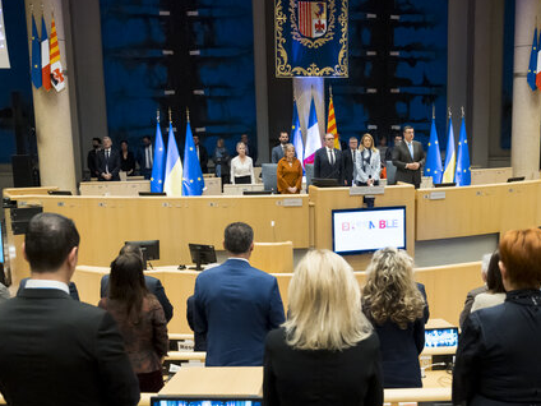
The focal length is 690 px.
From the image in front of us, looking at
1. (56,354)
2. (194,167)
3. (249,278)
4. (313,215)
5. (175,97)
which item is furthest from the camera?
(175,97)

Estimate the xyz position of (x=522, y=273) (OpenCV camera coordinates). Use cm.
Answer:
(85, 24, 223)

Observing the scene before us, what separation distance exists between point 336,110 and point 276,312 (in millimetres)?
12660

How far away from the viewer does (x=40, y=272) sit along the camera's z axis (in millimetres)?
2219

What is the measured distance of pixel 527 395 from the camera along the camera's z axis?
2.16 metres

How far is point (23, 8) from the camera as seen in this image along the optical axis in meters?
14.7

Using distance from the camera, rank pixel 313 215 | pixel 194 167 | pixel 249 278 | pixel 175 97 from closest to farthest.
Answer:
pixel 249 278
pixel 313 215
pixel 194 167
pixel 175 97

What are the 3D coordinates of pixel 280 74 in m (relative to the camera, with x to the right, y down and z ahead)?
(0.19, -2.39, 13.03)

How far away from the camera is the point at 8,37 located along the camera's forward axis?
14.5 metres

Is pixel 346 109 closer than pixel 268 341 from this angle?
No

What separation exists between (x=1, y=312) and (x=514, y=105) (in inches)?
533

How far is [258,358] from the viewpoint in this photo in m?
3.76

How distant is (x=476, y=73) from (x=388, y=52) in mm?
2260

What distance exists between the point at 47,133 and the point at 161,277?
20.0 ft

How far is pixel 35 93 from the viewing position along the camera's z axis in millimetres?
12474

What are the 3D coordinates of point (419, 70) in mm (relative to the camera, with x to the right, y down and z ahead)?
(3561, -3150, 16397)

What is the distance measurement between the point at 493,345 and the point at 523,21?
13155 millimetres

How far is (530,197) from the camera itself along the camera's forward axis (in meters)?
9.42

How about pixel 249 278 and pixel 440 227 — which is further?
pixel 440 227

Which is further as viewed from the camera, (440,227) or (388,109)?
(388,109)

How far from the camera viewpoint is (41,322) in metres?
2.15

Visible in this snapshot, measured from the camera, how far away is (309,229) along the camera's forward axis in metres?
8.54

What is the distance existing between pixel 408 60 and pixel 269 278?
1351 centimetres
